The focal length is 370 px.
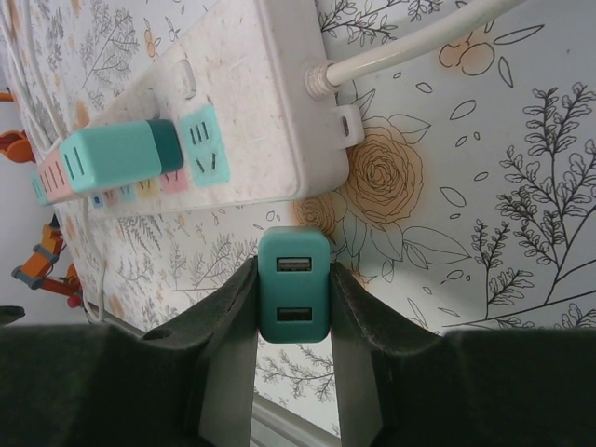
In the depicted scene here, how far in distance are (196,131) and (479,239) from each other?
128mm

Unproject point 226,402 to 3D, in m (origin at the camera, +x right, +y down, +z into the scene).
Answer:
(-0.015, 0.037, 0.074)

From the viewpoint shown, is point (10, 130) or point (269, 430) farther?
point (10, 130)

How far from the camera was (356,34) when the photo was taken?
13.1 cm

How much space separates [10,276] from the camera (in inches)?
26.91

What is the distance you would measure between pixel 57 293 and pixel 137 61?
2.161 feet

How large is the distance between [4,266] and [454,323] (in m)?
0.818

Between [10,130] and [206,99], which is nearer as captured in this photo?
[206,99]

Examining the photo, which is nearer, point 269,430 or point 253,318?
point 253,318

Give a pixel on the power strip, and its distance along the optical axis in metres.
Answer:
(252, 112), 0.136 metres

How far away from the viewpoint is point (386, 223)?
14.5 cm

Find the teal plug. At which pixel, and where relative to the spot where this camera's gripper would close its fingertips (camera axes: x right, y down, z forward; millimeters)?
(293, 302), offset (0, 9, -19)

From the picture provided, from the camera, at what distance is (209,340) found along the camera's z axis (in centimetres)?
6.9

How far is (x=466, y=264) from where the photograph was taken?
0.126m

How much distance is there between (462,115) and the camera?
11.3 centimetres

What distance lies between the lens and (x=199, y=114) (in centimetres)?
16.3

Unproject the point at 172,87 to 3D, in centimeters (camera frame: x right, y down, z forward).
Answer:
(-6.0, -6.4, 17.3)

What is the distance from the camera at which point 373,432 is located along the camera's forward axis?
2.58 inches

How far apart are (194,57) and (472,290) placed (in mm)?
143
